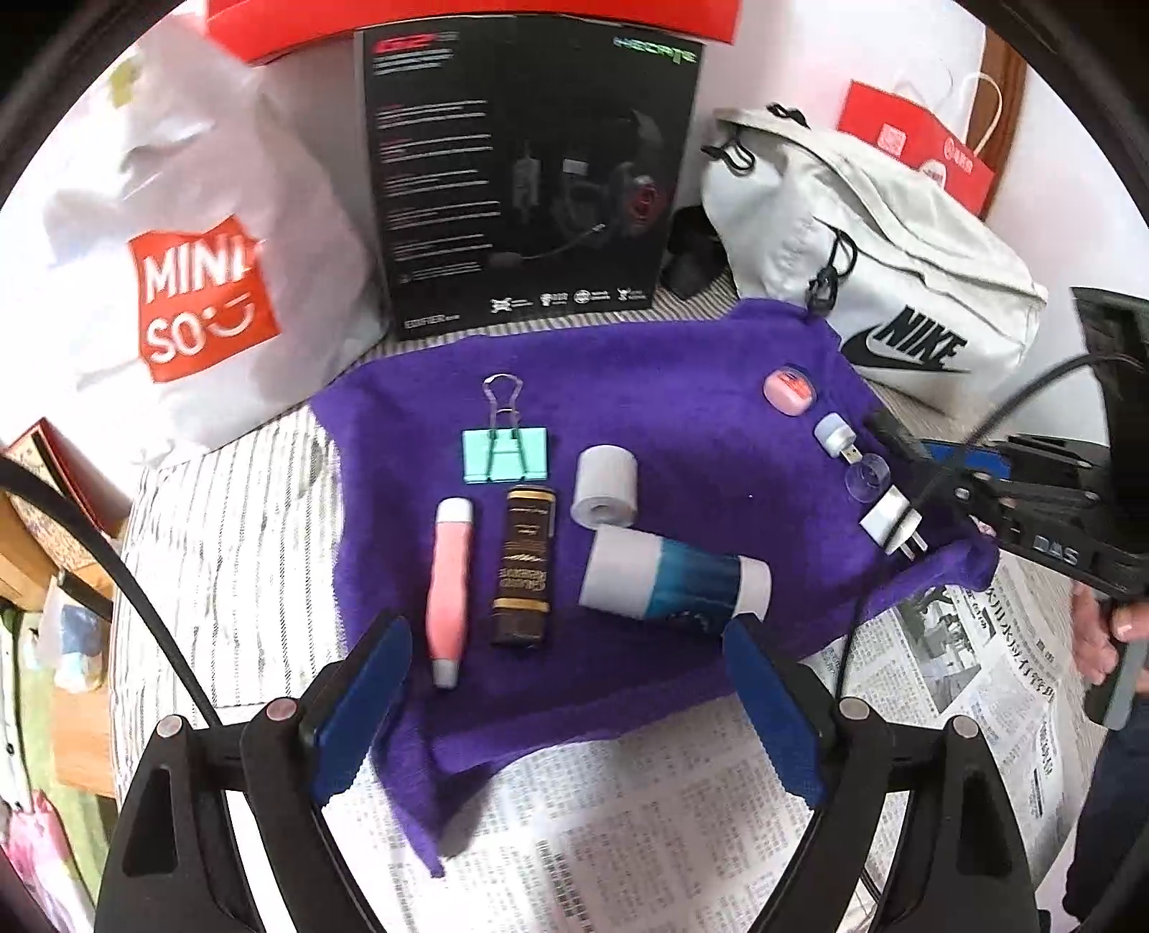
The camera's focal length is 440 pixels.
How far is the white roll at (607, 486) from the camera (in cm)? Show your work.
Physical size ≈ 2.8 cm
Edges: (575, 486), (636, 487)
Size in the image = √((636 − 575)² + (487 − 486)²) = 61 px
Depth = focal length × physical size / size in the image = 440 × 2.8 / 61 = 20.2 cm
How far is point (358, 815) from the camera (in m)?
0.13
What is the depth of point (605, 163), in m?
0.23
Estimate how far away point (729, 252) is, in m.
0.33
